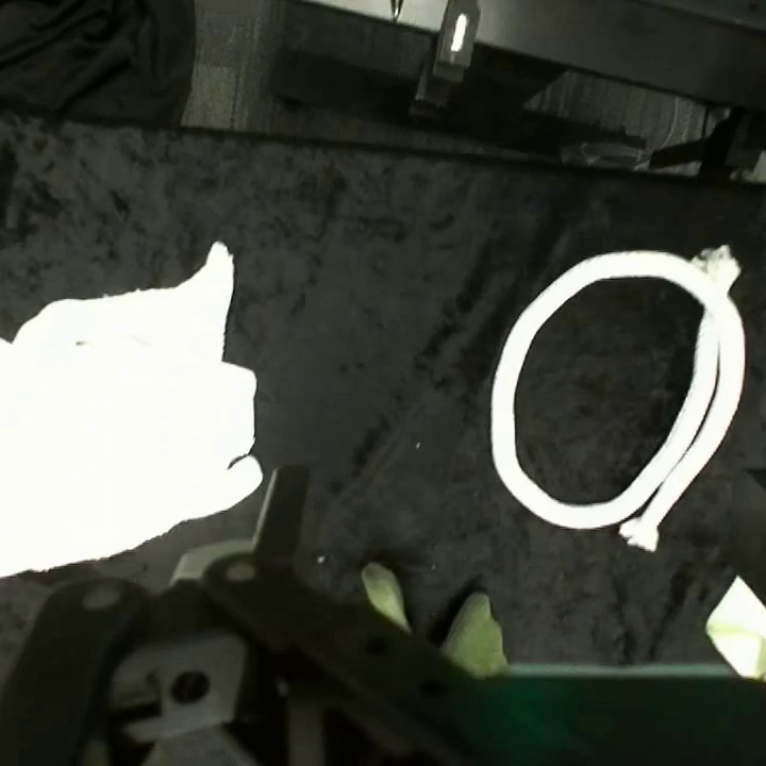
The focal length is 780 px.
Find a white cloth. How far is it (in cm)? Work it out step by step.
Location: (83, 434)
Edge pixels: (38, 314), (123, 550)
Apparent size = √((123 − 38)² + (550 − 314)²) = 251 px
True size ≈ 15.6 cm
Distance = focal length × true size / apparent size = 780 × 15.6 / 251 = 48.5 cm
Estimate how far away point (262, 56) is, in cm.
128.0
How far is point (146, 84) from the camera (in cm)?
129.3
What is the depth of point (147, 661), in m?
0.11
